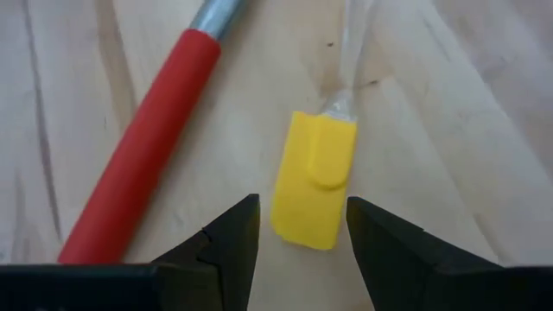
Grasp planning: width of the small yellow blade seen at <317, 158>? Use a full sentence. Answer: The real width of the small yellow blade seen at <317, 158> is roughly 3.1 centimeters.
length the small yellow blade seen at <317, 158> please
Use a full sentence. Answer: The span of the small yellow blade seen at <317, 158> along its longest direction is 6.1 centimeters.
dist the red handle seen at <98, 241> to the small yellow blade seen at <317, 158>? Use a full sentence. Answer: The 3D distance between the red handle seen at <98, 241> and the small yellow blade seen at <317, 158> comes to 9.6 centimeters.
